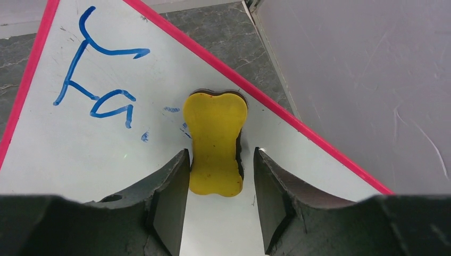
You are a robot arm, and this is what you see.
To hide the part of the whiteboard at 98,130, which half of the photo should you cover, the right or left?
left
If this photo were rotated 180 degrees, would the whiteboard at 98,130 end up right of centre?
yes
